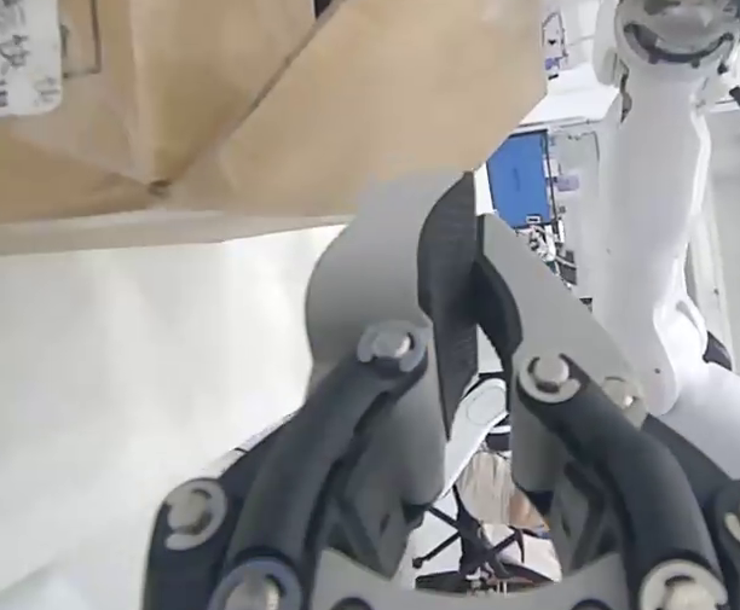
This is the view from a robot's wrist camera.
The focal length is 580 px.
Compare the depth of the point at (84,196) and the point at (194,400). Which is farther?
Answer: That would be the point at (194,400).
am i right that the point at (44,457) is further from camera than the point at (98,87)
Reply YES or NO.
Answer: YES
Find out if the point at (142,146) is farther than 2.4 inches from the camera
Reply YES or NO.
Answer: YES
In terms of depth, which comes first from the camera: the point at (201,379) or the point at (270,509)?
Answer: The point at (270,509) is nearer.
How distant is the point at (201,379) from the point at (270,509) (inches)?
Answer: Around 14.4 inches.
